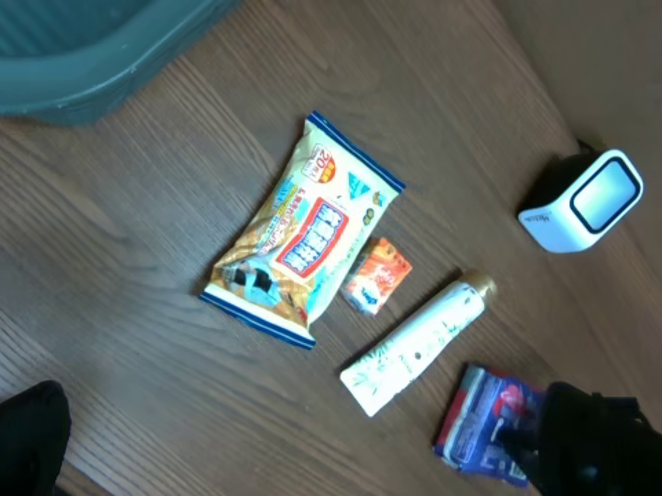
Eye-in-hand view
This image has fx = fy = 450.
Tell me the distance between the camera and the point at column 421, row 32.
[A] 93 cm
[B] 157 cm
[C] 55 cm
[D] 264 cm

C

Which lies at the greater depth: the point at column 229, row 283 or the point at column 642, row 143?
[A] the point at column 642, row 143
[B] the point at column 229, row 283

A

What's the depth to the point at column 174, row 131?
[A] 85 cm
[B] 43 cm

B

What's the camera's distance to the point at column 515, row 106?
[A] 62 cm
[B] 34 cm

A

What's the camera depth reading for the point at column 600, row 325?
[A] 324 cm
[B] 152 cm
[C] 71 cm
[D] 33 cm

C

